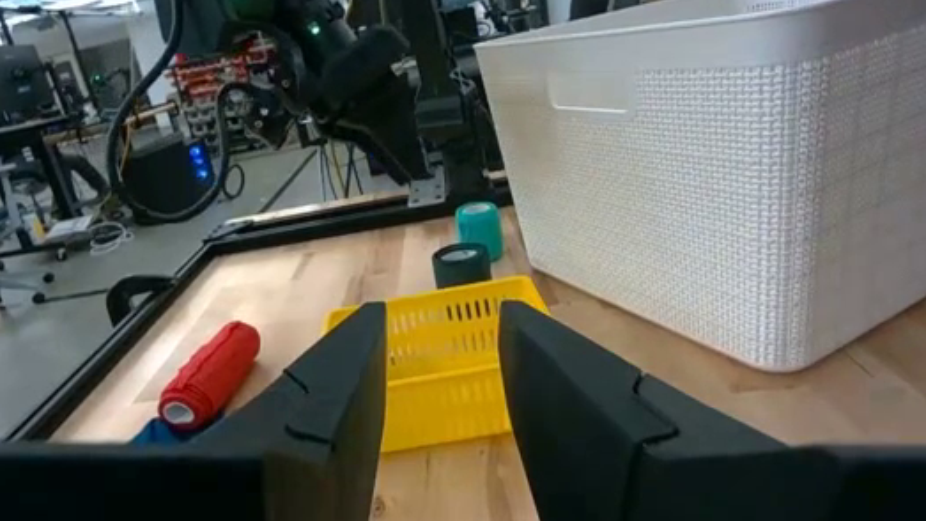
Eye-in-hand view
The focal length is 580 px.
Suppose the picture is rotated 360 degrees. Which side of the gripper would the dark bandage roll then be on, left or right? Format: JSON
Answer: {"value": "right"}
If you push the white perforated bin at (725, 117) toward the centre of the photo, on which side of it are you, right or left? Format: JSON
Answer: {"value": "right"}
